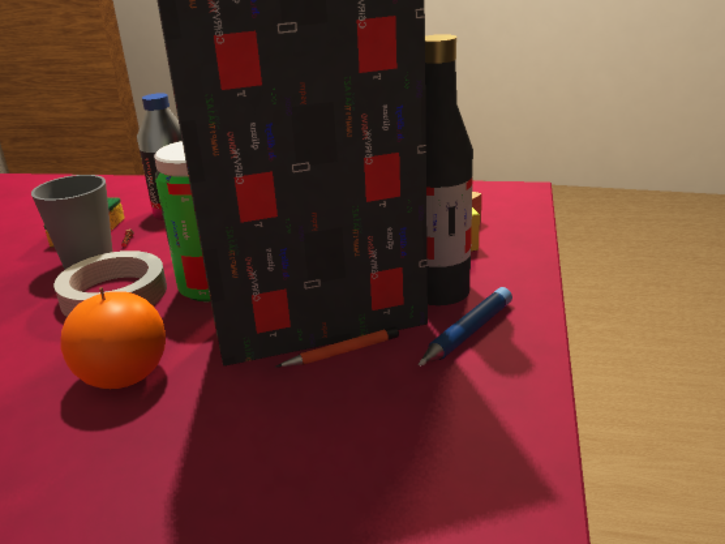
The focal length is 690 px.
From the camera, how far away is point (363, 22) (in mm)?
479

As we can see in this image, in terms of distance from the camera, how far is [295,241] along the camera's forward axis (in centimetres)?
53.6

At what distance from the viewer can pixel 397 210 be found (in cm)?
55.0

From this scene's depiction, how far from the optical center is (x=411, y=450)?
1.534 feet

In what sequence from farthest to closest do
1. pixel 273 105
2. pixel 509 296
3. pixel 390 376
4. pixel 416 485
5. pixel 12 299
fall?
1. pixel 12 299
2. pixel 509 296
3. pixel 390 376
4. pixel 273 105
5. pixel 416 485

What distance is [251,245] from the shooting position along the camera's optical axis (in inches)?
20.72

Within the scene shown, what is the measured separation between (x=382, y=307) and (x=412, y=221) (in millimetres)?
80

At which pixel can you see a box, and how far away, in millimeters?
(301, 121), 496 millimeters

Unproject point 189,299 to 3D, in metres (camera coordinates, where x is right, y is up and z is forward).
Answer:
(-0.169, -0.027, 0.670)

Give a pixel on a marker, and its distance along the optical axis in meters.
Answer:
[467, 325], 0.576 meters

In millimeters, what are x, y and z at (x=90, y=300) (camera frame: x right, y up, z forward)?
(-211, -22, 529)

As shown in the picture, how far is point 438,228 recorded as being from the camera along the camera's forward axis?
60.0 cm

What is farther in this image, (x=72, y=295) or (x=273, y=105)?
(x=72, y=295)

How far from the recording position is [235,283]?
0.536 meters

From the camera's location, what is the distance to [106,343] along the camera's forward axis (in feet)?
1.656

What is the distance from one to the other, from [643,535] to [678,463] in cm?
26.3

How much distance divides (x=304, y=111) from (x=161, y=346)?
0.214 meters

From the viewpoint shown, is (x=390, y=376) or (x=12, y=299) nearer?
(x=390, y=376)

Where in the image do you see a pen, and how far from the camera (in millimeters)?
[342,347], 569 millimeters

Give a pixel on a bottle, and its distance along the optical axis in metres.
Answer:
(446,178), 0.579 metres

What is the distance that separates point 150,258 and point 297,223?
240 mm
